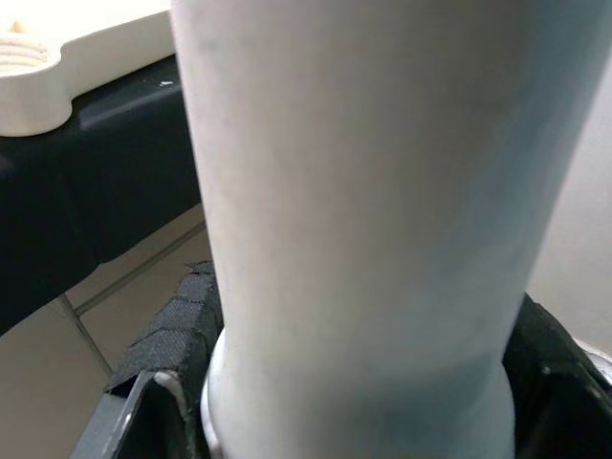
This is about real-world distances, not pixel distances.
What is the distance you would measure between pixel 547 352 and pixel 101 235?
0.241m

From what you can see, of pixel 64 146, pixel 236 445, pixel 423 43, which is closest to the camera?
pixel 423 43

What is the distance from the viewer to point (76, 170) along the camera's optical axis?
21.2 cm

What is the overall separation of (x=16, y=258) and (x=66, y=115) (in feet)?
0.276

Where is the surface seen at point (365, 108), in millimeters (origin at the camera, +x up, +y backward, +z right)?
(13, -43, 6)

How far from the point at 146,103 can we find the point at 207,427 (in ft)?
0.745

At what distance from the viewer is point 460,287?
5.4 centimetres

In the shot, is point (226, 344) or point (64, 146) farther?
point (64, 146)

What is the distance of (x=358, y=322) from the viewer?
0.055m

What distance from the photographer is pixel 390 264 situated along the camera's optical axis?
0.051 metres

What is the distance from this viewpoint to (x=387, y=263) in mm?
51

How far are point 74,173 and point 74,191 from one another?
0.011m

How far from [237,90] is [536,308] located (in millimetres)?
66

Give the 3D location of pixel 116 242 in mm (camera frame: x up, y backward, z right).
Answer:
(-8, -247, -122)

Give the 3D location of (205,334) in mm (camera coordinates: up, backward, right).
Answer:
(-19, -69, -18)

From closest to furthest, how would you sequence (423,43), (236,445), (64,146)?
(423,43) < (236,445) < (64,146)

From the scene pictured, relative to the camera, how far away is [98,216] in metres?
0.232

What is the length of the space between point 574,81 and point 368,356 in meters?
0.044

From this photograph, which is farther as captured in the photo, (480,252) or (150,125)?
(150,125)

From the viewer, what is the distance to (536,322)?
0.070 meters

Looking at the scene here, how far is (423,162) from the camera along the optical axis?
4.5cm

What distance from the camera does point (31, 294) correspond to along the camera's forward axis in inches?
8.44

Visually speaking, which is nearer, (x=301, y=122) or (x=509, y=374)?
(x=301, y=122)
